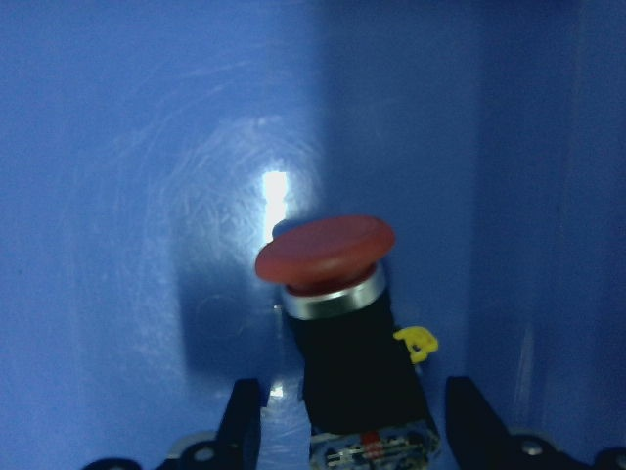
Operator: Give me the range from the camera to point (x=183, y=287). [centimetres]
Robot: ~14.7 cm
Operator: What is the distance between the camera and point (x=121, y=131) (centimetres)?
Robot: ~13.6 cm
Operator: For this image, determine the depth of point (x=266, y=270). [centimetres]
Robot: ~11.9 cm
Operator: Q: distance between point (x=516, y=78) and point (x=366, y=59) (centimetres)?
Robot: ~4.4 cm
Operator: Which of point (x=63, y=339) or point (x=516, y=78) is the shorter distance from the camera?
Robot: point (x=516, y=78)
